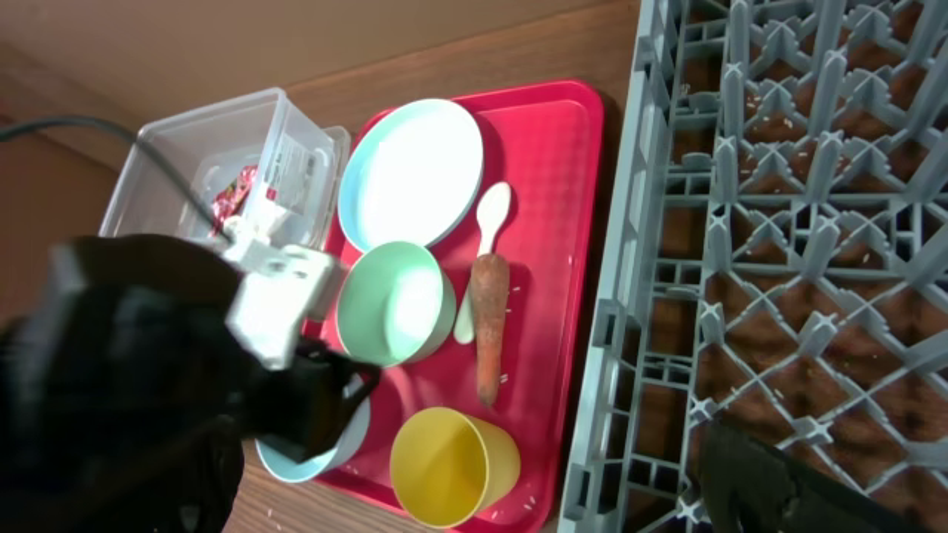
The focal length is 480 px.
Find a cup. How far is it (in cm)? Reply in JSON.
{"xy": [455, 456], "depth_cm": 37.6}
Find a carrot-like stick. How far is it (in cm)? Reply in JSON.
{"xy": [492, 268], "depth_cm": 40.8}
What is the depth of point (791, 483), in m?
0.069
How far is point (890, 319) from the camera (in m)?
0.290
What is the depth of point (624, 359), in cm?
33.9
